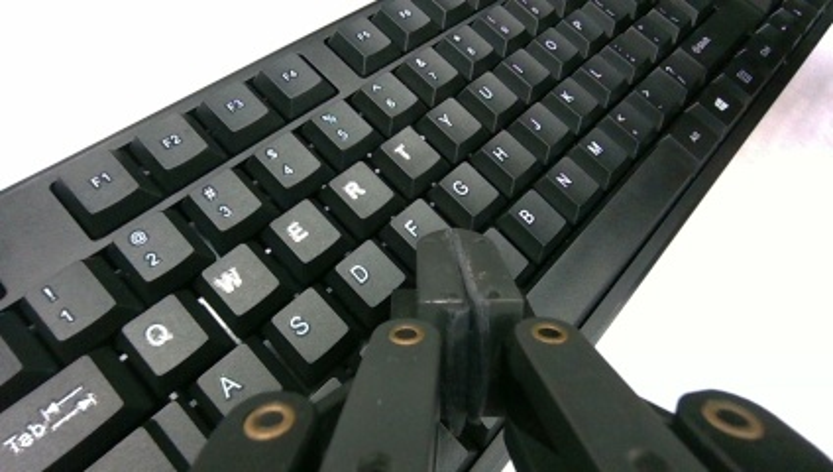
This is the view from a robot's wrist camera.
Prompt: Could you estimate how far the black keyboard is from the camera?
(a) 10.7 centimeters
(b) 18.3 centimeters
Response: a

